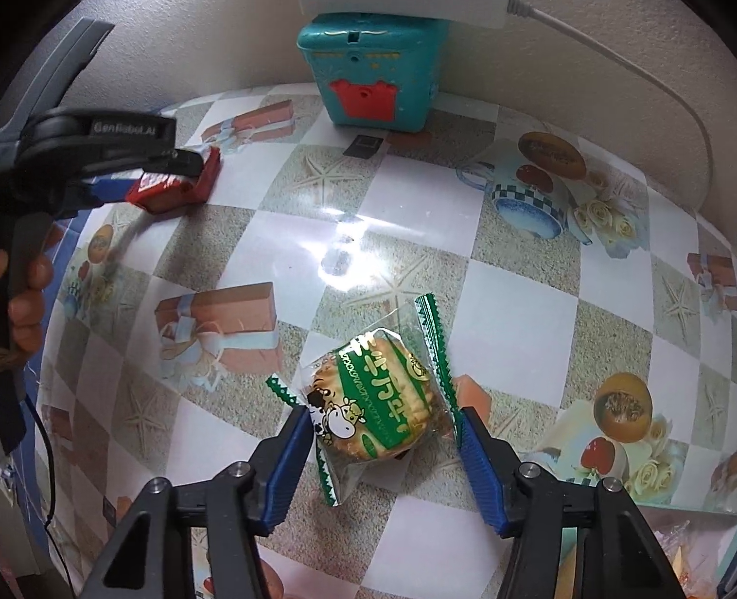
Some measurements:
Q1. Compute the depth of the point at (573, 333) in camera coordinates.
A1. The camera is 12.9 cm from the point at (573, 333).

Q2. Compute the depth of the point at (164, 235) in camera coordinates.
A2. The camera is 18.1 cm from the point at (164, 235).

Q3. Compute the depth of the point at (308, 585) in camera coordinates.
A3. The camera is 10.2 cm from the point at (308, 585).

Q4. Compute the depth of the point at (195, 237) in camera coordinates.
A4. The camera is 17.5 cm from the point at (195, 237).

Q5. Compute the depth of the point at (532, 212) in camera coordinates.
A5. The camera is 15.3 cm from the point at (532, 212).

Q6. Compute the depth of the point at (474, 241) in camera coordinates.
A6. The camera is 15.1 cm from the point at (474, 241).

